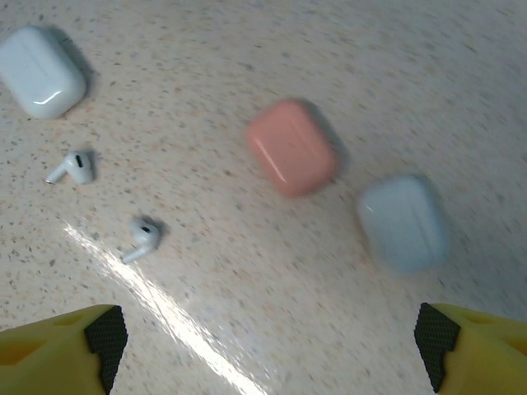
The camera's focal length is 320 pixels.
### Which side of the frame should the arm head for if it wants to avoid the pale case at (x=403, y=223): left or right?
left

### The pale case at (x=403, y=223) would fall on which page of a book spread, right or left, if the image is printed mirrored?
left

